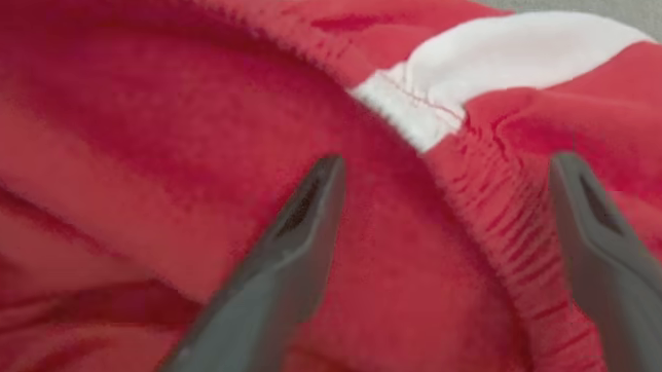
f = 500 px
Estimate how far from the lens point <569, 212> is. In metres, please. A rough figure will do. 0.09 m
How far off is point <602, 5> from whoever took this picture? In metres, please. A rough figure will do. 0.20 m
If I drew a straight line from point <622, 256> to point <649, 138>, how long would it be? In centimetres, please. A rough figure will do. 6 cm
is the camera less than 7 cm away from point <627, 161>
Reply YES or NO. NO
